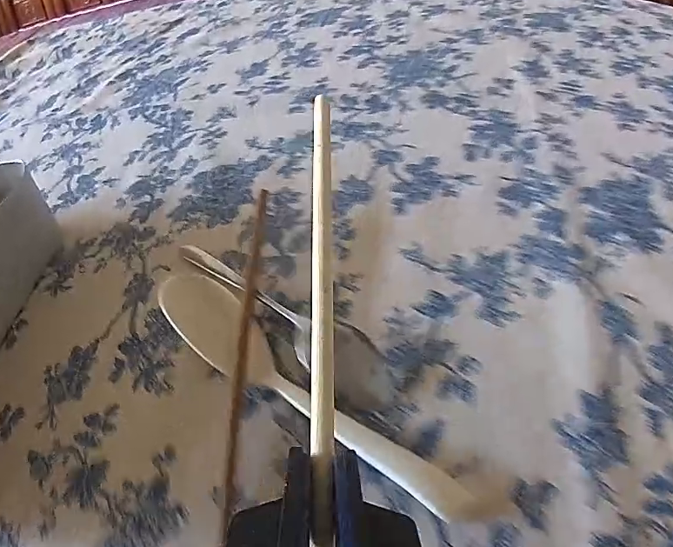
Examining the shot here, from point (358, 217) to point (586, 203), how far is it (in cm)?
12.6

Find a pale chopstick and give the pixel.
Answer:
(321,271)

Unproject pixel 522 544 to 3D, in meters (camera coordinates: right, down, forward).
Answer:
(0.063, 0.089, 0.155)

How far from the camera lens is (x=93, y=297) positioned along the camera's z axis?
0.264 m

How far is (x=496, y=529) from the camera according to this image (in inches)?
6.31

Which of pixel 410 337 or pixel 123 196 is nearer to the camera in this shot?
pixel 410 337

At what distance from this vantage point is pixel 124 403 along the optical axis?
8.44 inches

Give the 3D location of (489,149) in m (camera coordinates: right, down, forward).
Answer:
(0.093, -0.077, 0.313)

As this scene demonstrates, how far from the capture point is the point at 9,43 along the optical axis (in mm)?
1267

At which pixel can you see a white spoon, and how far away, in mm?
[207, 316], 238 mm

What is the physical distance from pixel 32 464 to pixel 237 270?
13.6cm

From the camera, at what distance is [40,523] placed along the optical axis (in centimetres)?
17.6

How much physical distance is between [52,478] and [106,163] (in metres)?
0.246

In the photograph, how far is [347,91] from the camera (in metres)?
0.382

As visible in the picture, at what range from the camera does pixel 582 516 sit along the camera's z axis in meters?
0.158

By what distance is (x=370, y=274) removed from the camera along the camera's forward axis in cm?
25.0

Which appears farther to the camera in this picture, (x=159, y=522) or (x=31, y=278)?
(x=31, y=278)

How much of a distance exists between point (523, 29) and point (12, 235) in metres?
0.459

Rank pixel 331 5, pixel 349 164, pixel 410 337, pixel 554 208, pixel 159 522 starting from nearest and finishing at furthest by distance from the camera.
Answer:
1. pixel 159 522
2. pixel 410 337
3. pixel 554 208
4. pixel 349 164
5. pixel 331 5
